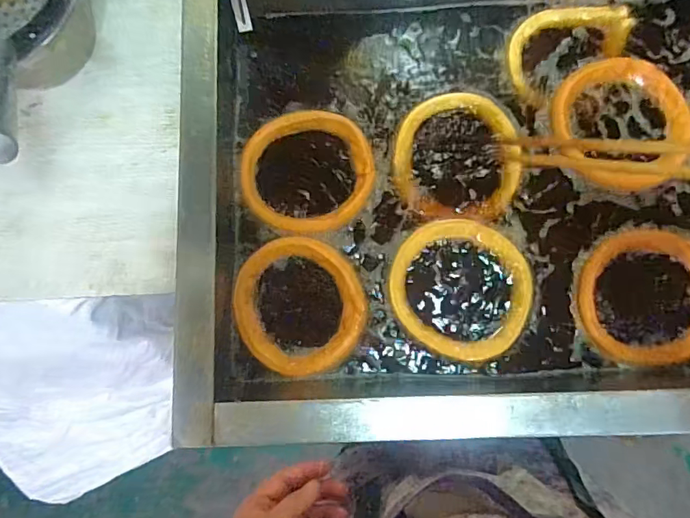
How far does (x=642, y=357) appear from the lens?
0.567 meters

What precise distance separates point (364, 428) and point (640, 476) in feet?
3.552

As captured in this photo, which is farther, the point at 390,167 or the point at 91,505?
the point at 91,505

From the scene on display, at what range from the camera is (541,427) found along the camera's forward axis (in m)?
0.490

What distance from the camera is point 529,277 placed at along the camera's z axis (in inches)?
22.84

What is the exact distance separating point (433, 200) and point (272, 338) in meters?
0.257

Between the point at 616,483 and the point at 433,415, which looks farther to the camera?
the point at 616,483

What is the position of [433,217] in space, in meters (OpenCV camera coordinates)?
(0.108, -0.052, 0.601)

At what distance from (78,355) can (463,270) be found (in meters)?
0.526

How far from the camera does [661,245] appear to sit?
1.900 ft

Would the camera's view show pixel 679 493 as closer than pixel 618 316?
No

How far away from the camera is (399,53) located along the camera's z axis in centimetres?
63.6

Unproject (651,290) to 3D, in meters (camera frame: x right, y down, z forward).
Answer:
(0.360, 0.037, 0.576)

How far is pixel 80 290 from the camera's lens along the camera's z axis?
56.0 centimetres

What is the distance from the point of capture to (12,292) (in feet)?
1.924

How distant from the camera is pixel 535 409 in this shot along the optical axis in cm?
49.1

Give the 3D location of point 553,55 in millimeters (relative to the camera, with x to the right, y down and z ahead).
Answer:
(272, -265, 625)

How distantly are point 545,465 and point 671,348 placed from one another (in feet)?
0.650

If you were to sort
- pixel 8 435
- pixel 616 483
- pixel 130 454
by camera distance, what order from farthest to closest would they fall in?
pixel 616 483 → pixel 130 454 → pixel 8 435

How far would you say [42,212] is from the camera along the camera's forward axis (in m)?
0.585

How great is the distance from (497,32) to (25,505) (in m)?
1.529

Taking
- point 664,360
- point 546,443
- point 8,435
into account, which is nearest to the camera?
point 664,360

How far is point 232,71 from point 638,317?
22.77 inches
